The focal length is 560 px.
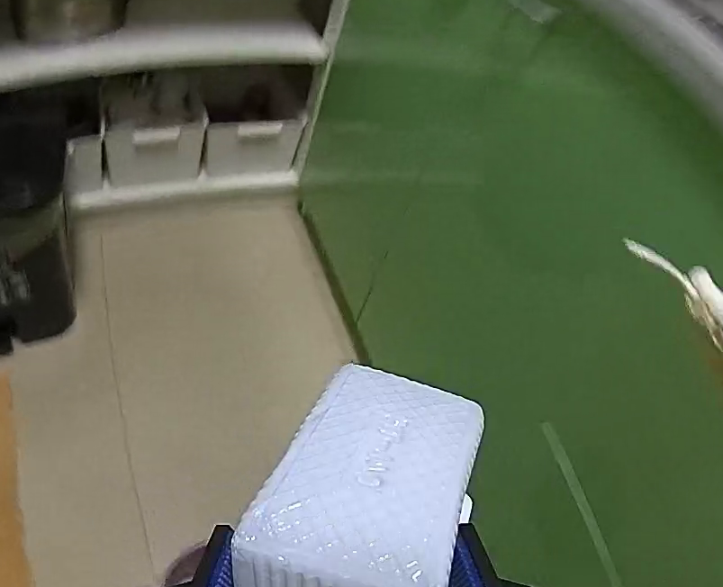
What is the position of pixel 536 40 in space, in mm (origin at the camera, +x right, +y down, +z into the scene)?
(181, -275, 523)

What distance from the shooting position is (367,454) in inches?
4.78

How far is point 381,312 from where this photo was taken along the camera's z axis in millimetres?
971

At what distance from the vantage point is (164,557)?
76.0cm

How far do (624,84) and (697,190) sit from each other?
11.8 centimetres

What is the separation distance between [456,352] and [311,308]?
466mm

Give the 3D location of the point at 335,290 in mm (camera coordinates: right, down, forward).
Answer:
(-55, -7, 1181)

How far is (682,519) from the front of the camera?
404 millimetres

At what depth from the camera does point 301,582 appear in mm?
96

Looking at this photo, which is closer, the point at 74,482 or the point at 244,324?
the point at 74,482

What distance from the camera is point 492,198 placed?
64.1 centimetres

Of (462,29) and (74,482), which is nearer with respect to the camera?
(462,29)

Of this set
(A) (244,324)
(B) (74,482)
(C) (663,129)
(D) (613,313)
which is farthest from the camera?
(A) (244,324)

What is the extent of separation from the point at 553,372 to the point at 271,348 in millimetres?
624

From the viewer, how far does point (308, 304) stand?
45.54 inches

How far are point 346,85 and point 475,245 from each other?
0.475 metres

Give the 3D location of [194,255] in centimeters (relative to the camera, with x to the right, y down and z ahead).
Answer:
(-36.1, -9.1, 116.8)

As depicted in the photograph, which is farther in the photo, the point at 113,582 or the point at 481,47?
the point at 113,582

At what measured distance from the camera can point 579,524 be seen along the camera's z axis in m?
0.537

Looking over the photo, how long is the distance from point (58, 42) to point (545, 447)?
1051 mm

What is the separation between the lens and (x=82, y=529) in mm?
749

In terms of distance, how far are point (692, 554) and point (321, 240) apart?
967mm

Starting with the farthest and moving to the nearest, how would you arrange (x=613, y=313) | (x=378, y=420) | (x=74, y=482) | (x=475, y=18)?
(x=74, y=482), (x=475, y=18), (x=613, y=313), (x=378, y=420)
